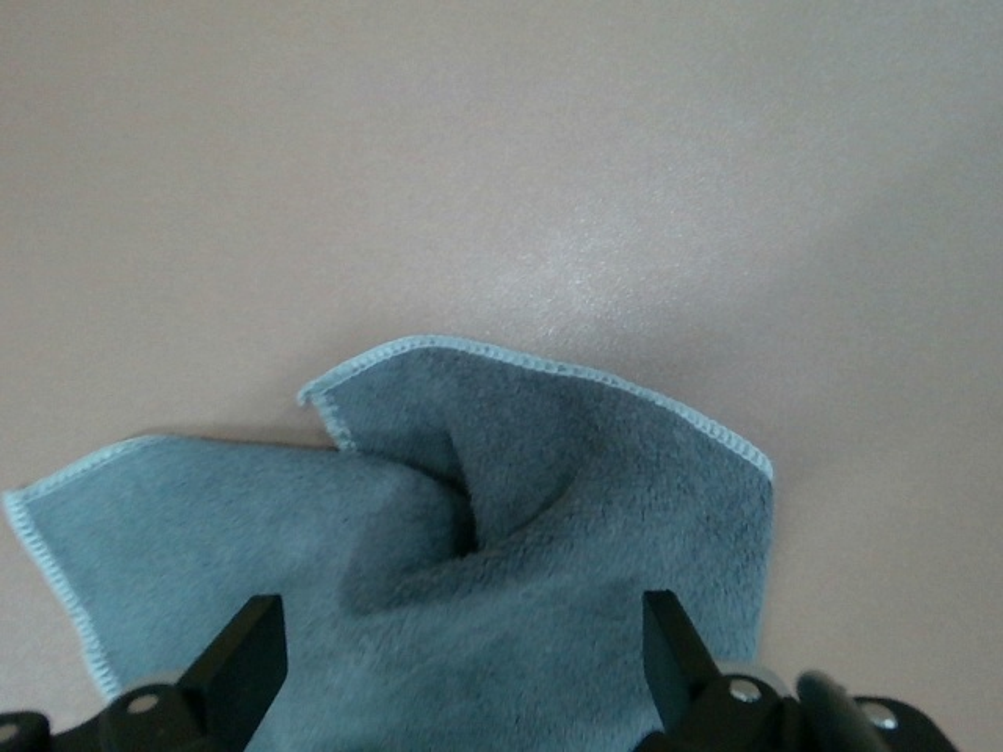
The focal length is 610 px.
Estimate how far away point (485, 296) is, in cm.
20.0
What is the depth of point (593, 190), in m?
0.199
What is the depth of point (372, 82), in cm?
20.0
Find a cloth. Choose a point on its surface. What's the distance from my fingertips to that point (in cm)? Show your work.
Where the fingertips would meet: at (465, 599), depth ≈ 16.4 cm
Cloth: at (455, 674), depth ≈ 19.1 cm
Ahead = object depth − fingertip depth = 19.1 − 16.4 = 2.7 cm
Right of the fingertips ≈ -0.5 cm
Down from the fingertips ≈ 3.4 cm
Total distance = √(ahead² + right² + down²) = √(2.7² + (-0.5)² + 3.4²) = 4.4 cm
